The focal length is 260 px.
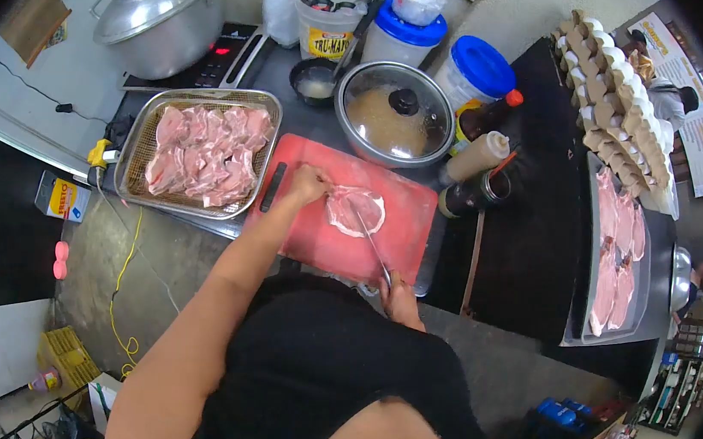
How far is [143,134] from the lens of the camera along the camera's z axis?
0.46 meters

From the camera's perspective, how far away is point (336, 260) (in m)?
0.54

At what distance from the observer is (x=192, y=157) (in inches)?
18.41

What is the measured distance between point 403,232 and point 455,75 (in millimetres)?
375

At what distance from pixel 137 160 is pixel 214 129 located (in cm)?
21.0

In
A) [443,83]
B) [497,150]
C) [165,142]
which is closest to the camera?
[497,150]

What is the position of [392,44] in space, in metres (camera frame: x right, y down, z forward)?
(0.092, -0.387, 0.482)

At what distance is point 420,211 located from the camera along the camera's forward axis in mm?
597

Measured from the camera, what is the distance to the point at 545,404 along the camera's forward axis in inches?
53.67

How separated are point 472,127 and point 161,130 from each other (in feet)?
2.31

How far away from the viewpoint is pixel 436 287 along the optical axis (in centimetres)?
58.9

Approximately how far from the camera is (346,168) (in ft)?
1.91

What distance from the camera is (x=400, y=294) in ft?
1.60

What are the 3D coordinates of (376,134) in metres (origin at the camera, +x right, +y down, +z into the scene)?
(0.060, -0.204, 0.609)

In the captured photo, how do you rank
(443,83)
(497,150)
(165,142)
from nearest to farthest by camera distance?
(497,150) → (165,142) → (443,83)

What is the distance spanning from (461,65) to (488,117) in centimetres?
12.6

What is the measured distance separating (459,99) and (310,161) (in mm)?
374

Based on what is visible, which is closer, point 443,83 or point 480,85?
point 480,85

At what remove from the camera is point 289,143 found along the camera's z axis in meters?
0.56

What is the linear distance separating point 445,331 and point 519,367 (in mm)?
733

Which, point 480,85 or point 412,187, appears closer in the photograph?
point 480,85

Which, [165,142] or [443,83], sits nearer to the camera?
[165,142]

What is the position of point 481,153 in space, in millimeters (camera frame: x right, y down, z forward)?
(251, -131, 455)
